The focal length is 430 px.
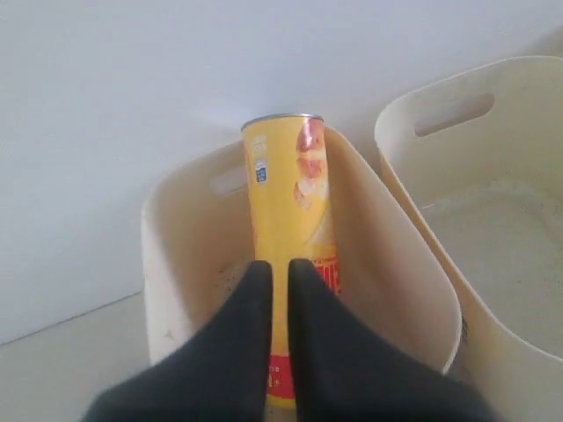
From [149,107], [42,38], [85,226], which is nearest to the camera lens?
[42,38]

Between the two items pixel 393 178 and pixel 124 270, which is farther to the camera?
pixel 124 270

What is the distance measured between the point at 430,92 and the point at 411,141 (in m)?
0.048

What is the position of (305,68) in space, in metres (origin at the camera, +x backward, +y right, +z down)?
(-0.356, 0.021, -0.101)

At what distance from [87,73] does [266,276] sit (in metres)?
0.264

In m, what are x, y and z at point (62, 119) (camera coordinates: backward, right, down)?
(-0.327, -0.163, -0.054)

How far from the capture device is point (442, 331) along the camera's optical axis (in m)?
0.240

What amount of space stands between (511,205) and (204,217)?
1.005ft

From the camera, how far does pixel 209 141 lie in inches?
14.99

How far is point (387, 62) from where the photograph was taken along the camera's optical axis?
37.6 centimetres

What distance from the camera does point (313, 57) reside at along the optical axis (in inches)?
13.83

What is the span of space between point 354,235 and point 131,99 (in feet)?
0.711

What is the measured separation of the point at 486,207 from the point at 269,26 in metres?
0.287

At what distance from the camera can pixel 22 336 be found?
18.94 inches

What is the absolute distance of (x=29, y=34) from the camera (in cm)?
28.0

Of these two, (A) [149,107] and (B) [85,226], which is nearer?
(A) [149,107]

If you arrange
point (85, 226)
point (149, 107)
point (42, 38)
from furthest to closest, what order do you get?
point (85, 226) > point (149, 107) > point (42, 38)

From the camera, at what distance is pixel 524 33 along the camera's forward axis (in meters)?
0.396

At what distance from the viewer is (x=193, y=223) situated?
396 mm

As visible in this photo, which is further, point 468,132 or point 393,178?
point 468,132

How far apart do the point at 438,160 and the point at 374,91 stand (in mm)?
104

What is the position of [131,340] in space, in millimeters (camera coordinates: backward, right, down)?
(-445, -151, 152)

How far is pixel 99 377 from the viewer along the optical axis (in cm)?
42.5
